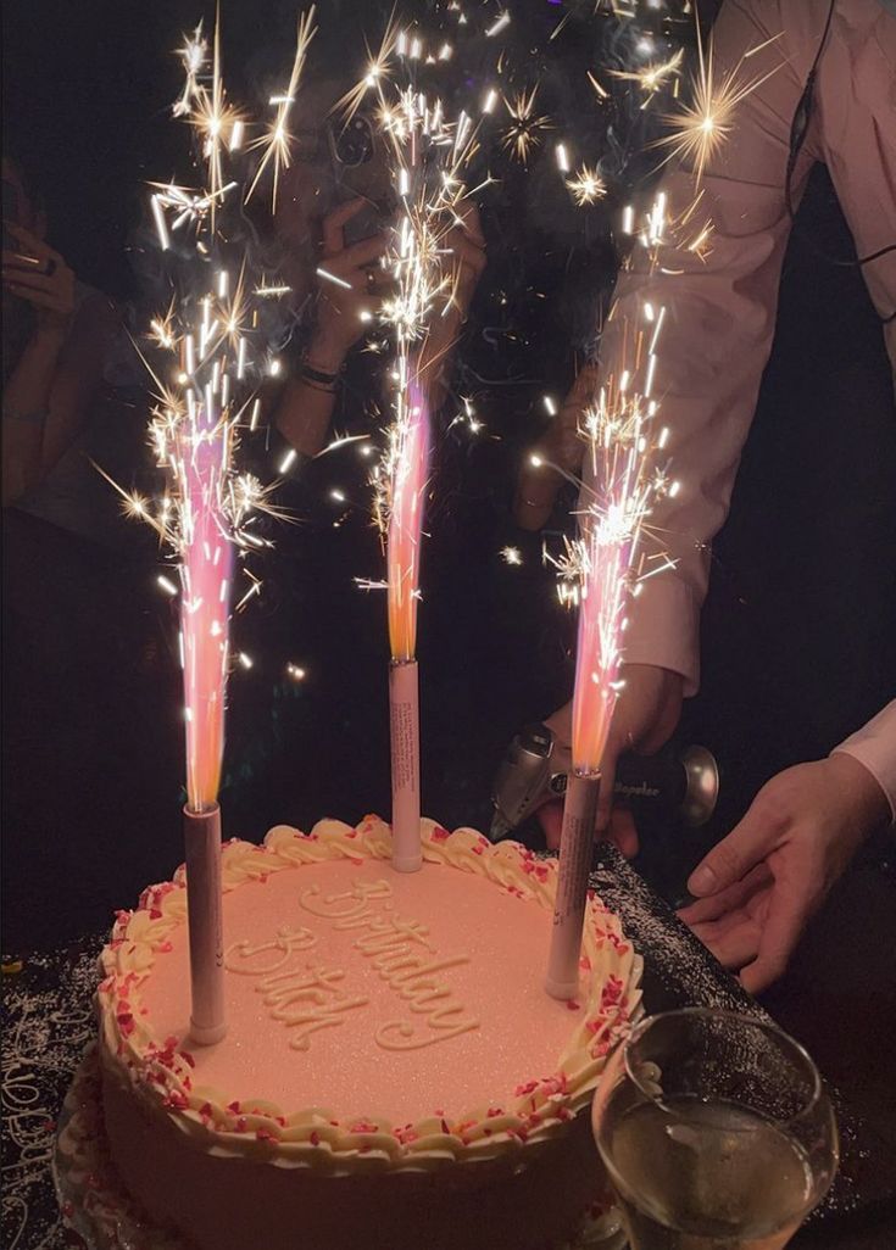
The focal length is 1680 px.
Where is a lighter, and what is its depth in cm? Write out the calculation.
Pixel: (632, 780)
Edge pixels: (494, 777), (717, 782)
Apparent size = √((717 - 494)² + (782 - 777)²) = 223 px
Actual size ≈ 12.5 cm
Distance = focal length × actual size / apparent size = 1680 × 12.5 / 223 = 94.2 cm
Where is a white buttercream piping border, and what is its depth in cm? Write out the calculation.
Pixel: (361, 1132)
Edge pixels: (101, 1022), (639, 1011)
Apparent size = √((639 - 101)² + (1022 - 1011)²) = 538 px
Actual size ≈ 21.9 cm
Distance = focal length × actual size / apparent size = 1680 × 21.9 / 538 = 68.4 cm
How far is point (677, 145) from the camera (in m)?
0.831
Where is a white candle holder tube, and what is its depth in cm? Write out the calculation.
Pixel: (204, 924)
Edge pixels: (201, 812), (209, 1044)
Apparent size = √((209 - 201)² + (1044 - 812)²) = 232 px
Actual size ≈ 9.4 cm
Distance = focal length × actual size / apparent size = 1680 × 9.4 / 232 = 68.1 cm
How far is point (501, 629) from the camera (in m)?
0.933
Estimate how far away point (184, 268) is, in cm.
79.7
